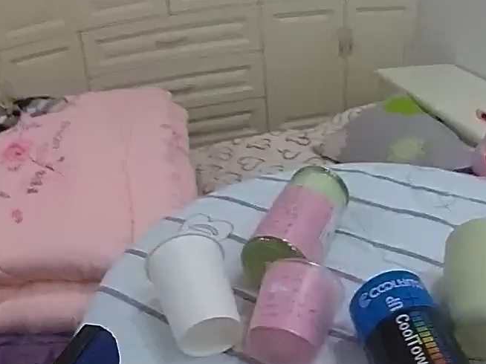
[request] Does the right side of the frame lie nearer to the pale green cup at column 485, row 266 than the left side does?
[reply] yes
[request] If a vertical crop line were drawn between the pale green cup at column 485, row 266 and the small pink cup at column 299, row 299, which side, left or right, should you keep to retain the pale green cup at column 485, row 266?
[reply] right
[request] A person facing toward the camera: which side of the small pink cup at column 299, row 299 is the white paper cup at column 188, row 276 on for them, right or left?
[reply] right
